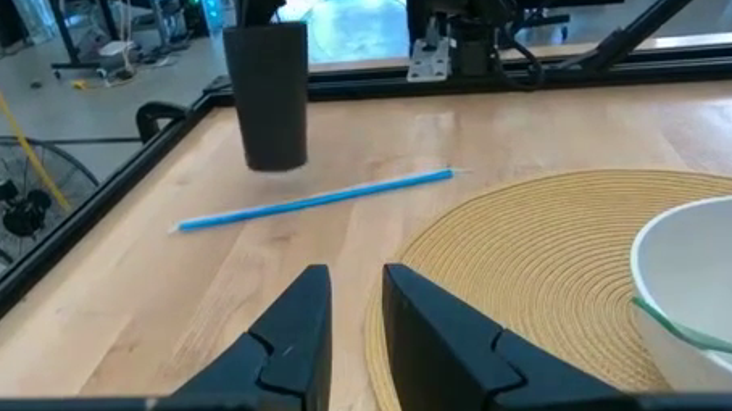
hmm, the bowl @ [724, 252]... left of my hand or right? -> right
What is the remaining forward travel for the fingers to reach the bowl @ [724, 252]? [meters] Number only. -> 0.160
which direction should the robot hand go, and how much, to face the black cup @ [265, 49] straight on
[meters] Number only. Use signs: + is right and up. -> [-0.045, 0.017]
